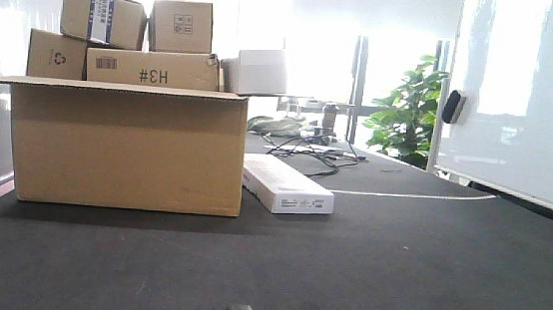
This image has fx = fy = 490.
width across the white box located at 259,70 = 7.3 cm.
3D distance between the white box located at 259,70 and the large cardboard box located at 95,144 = 33.8 cm.
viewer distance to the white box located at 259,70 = 85.9 cm.
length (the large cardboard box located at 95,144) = 44.0 cm.
